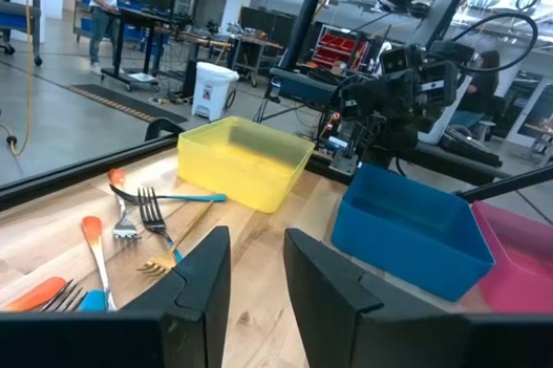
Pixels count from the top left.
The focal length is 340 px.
Is it untrue that the orange-tipped utensil @ (92, 228) is not left of the teal handle @ (218, 198)? yes
Suppose a bug flipped the camera feed horizontally. Would the orange-tipped utensil @ (92, 228) then show up to the right or left of the teal handle @ (218, 198)? right
With sorted(objs, key=lambda o: -o.x), would the slim gold utensil @ (160, 263) appear before or after a detection at the image's centre column? after
